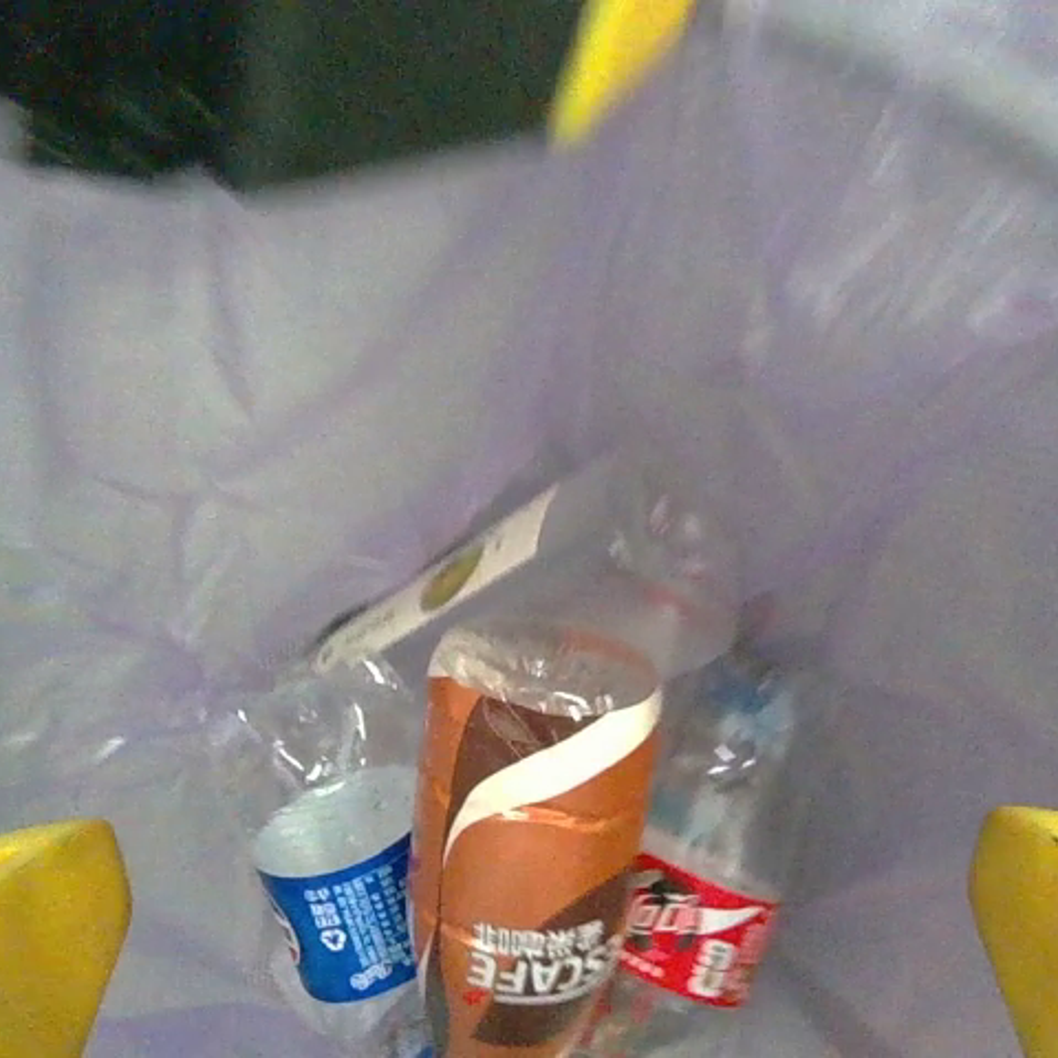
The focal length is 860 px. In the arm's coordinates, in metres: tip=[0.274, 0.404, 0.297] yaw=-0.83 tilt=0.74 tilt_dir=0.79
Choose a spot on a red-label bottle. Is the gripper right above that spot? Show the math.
Red-label bottle: at (704, 944)
Going straight down, the gripper lands at: (571, 823)
Gap right in the image ~ 0.034 m
Gap up in the image ~ -0.035 m
Image right, in the arm's axes = (cos(yaw), sin(yaw)) = (cos(-0.83), sin(-0.83)) = (0.675, -0.738)
Image up, in the arm's axes = (-sin(yaw), cos(yaw)) = (0.738, 0.675)
Move = gap right * image right + gap up * image up = 0.034 * (0.675, -0.738) + (-0.035) * (0.738, 0.675) = (-0.003, -0.049) m
New position = tip + move = (0.274, 0.404) + (-0.003, -0.049) = (0.271, 0.355) m
Length of the move = sqrt((-0.003)**2 + (-0.049)**2) = 0.049 m
Lined up (within 0.02 m)? 0.049 >= 0.02, so no
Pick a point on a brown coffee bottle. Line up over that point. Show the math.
Brown coffee bottle: at (538, 860)
Going straight down, the gripper lands at: (571, 823)
Gap right in the image ~ -0.007 m
Gap up in the image ~ -0.008 m
Image right, in the arm's axes = (cos(yaw), sin(yaw)) = (cos(-0.83), sin(-0.83)) = (0.675, -0.738)
Image up, in the arm's axes = (-sin(yaw), cos(yaw)) = (0.738, 0.675)
Move = gap right * image right + gap up * image up = -0.007 * (0.675, -0.738) + (-0.008) * (0.738, 0.675) = (-0.011, 0.000) m
New position = tip + move = (0.274, 0.404) + (-0.011, 0.000) = (0.263, 0.404) m
Length of the move = sqrt((-0.011)**2 + 0.000**2) = 0.011 m
Already lined up (within 0.02 m)? 0.011 < 0.02, so yes
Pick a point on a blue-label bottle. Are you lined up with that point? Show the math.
Blue-label bottle: at (333, 915)
Going straight down, the gripper lands at: (571, 823)
Gap right in the image ~ -0.065 m
Gap up in the image ~ -0.025 m
Image right, in the arm's axes = (cos(yaw), sin(yaw)) = (cos(-0.83), sin(-0.83)) = (0.675, -0.738)
Image up, in the arm's axes = (-sin(yaw), cos(yaw)) = (0.738, 0.675)
Move = gap right * image right + gap up * image up = -0.065 * (0.675, -0.738) + (-0.025) * (0.738, 0.675) = (-0.062, 0.031) m
New position = tip + move = (0.274, 0.404) + (-0.062, 0.031) = (0.212, 0.435) m
Length of the move = sqrt((-0.062)**2 + 0.031**2) = 0.069 m
Lined up (within 0.02 m)? 0.069 >= 0.02, so no
